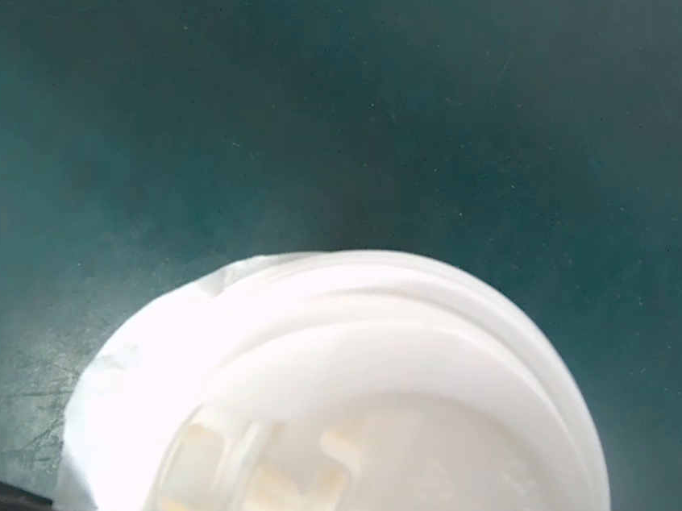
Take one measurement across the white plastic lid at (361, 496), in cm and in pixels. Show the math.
Real size ≈ 9.8 cm
Edge pixels: (97, 496), (607, 496)
Size in the image = 607 − 97 = 510 px
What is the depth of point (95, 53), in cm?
28.5
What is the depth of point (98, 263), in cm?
28.6
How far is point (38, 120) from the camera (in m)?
0.284
